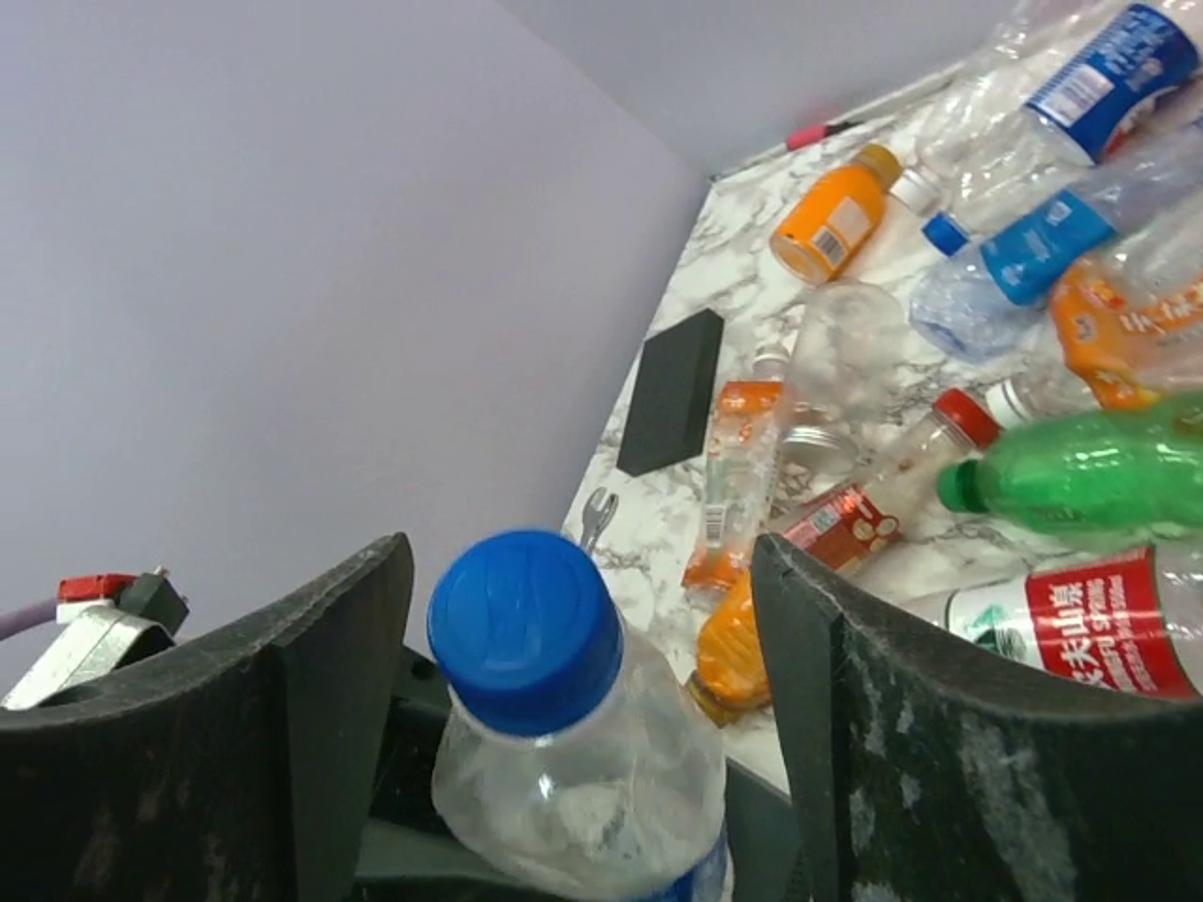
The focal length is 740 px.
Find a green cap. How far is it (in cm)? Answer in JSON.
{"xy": [959, 489], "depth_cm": 42.5}
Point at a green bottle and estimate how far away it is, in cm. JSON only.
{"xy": [1100, 470], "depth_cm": 34.0}
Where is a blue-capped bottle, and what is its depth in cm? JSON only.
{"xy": [980, 299], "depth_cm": 46.1}
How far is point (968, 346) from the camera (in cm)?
47.8
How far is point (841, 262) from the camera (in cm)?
61.8
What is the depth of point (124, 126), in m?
0.637
